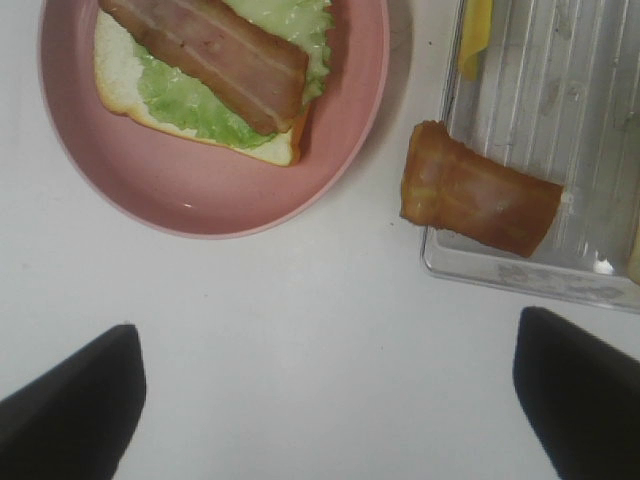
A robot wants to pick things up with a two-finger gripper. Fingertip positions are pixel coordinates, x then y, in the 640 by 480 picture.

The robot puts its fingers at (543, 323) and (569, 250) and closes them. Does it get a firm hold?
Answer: Yes

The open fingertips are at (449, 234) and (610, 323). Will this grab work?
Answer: No

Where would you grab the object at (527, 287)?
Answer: [[539, 313], [561, 257]]

